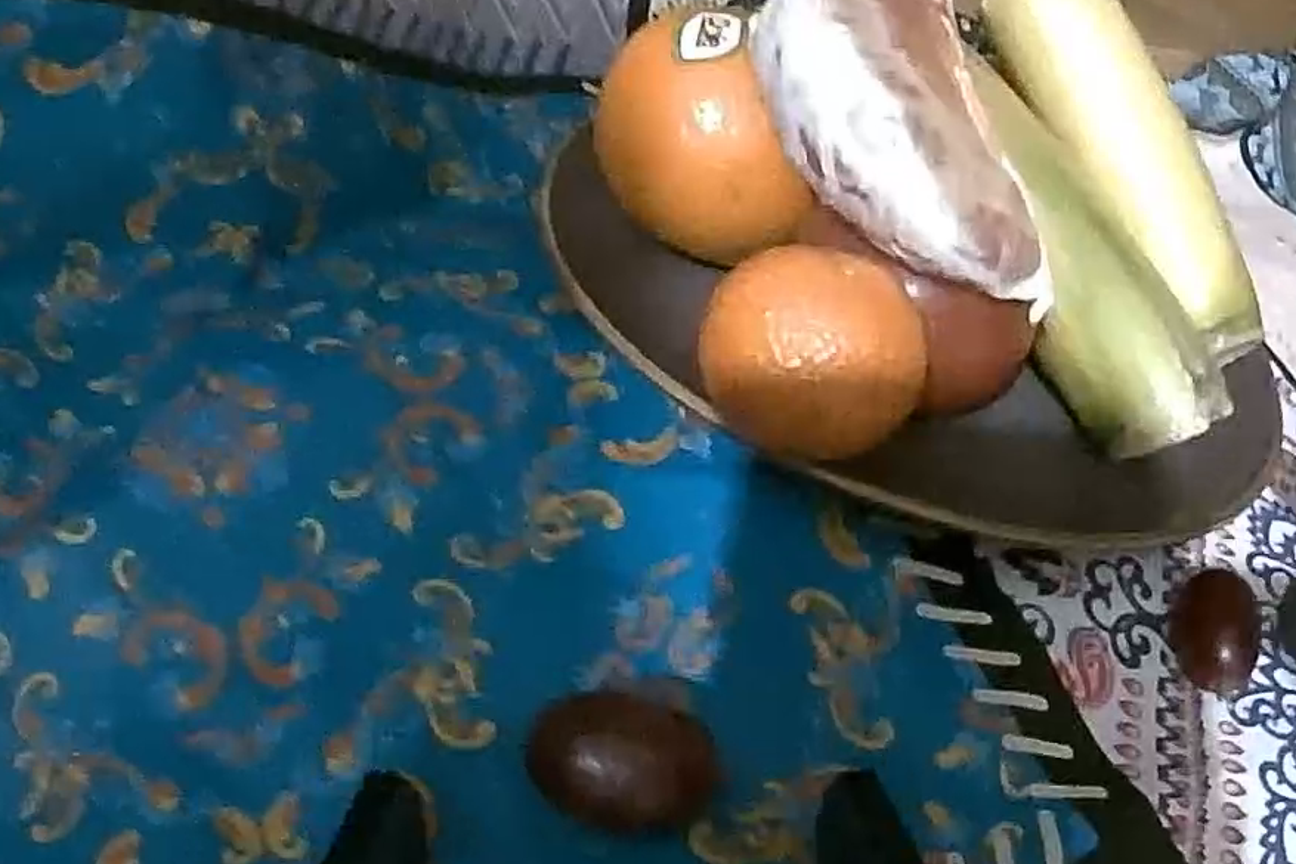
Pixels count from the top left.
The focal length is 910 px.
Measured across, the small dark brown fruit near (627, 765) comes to 27 millimetres.
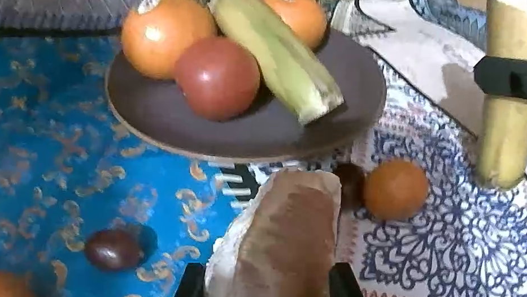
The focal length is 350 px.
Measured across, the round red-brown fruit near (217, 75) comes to 45 millimetres.
